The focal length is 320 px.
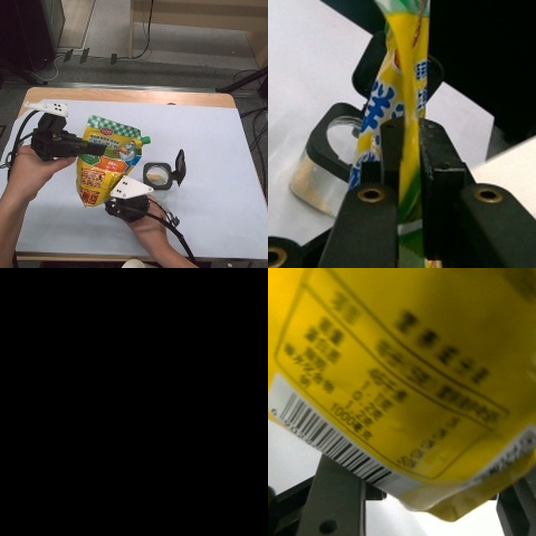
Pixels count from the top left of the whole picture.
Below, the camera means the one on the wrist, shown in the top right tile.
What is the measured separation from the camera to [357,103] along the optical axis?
445 mm

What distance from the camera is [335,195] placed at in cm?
32.1

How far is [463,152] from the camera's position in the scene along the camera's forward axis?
1.604ft

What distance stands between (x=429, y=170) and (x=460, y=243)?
19 mm

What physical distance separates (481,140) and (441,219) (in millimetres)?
461

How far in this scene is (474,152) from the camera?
1.644 ft

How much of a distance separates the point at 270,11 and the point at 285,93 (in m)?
0.165

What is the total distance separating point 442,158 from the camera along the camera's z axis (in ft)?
0.280

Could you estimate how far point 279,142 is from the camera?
0.346 meters

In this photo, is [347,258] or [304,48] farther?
[304,48]

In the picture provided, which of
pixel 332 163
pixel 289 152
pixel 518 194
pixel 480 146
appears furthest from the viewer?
pixel 480 146

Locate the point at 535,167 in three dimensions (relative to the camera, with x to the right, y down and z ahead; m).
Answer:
(0.073, 0.018, 0.182)

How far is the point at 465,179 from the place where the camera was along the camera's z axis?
0.083 metres

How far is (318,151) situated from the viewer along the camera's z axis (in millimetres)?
265

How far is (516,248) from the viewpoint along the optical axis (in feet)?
0.193

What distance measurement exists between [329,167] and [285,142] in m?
0.109

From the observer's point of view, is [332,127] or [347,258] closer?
[347,258]

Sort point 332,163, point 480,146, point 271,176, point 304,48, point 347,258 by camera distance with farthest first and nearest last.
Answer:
point 480,146, point 304,48, point 271,176, point 332,163, point 347,258

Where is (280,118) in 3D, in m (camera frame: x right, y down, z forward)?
(-0.141, -0.018, 0.367)

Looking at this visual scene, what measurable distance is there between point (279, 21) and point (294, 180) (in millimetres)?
274

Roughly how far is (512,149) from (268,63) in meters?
0.338

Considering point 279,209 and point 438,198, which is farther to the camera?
point 279,209

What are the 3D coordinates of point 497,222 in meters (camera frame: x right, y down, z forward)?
(0.019, 0.018, 0.066)
